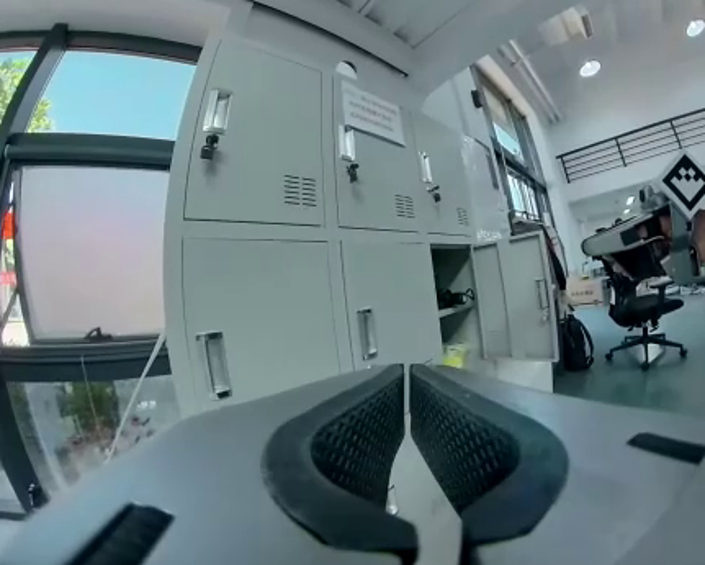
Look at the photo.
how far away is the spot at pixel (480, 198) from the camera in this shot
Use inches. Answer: ~41.8 inches
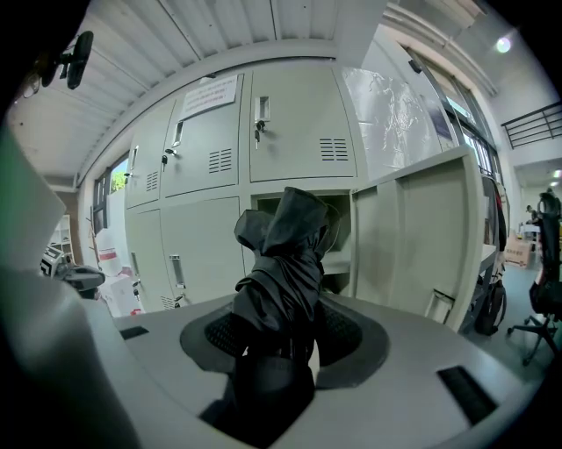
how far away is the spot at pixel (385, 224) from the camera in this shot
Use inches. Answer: ~7.6 inches
